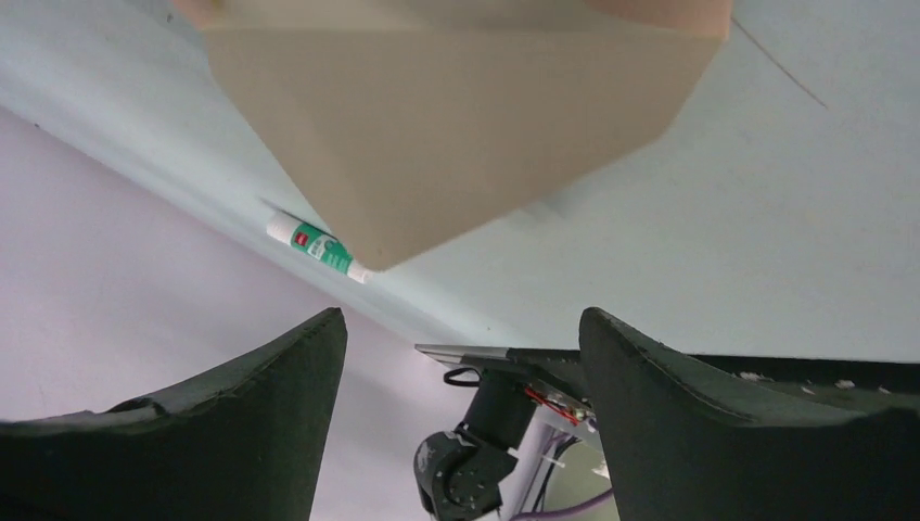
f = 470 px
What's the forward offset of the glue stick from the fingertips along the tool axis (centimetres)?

14.7

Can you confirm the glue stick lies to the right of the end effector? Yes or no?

no

